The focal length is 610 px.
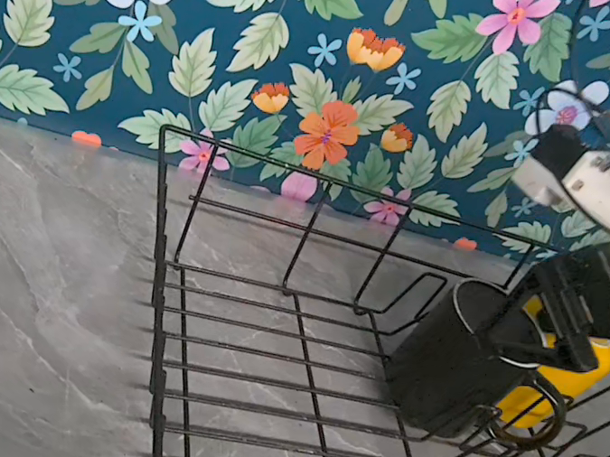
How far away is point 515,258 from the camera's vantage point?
34.51 inches

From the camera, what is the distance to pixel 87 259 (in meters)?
0.500

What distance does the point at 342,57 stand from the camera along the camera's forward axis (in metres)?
0.642

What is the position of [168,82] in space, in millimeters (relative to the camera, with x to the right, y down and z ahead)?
(-146, -141, 616)

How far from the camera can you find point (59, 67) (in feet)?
1.894

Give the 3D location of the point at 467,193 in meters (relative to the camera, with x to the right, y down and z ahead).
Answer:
(0.191, -0.039, 0.798)

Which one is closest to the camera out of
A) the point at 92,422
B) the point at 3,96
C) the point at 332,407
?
the point at 92,422

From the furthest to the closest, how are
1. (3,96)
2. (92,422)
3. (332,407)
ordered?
(3,96) > (332,407) > (92,422)

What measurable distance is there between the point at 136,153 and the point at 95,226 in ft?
0.487

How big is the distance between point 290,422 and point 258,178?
0.995 feet

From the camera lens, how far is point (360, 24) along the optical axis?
2.044 ft

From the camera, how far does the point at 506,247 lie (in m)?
0.866

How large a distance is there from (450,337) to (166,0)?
14.83 inches

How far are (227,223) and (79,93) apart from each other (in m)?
0.198

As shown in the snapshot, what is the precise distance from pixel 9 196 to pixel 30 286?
9.9cm

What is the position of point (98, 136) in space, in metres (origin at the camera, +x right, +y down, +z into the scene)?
(-0.229, -0.093, 0.634)

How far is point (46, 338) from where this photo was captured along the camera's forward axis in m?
0.431

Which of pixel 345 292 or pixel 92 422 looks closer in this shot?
pixel 92 422

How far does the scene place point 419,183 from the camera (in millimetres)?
771

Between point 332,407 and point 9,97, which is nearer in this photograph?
point 332,407

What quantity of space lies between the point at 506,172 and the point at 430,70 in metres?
0.182

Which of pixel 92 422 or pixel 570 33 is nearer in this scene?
pixel 92 422

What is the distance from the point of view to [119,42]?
22.71 inches
